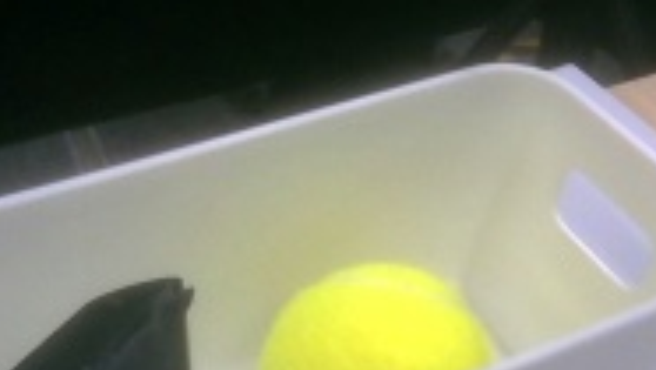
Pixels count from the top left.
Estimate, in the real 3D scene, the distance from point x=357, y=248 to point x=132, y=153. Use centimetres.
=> 118.1 cm
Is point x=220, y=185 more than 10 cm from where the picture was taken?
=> yes
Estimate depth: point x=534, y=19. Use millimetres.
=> 1399 mm
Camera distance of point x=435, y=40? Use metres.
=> 1.379 m
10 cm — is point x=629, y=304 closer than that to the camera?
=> no
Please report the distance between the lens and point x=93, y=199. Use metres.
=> 0.194 m
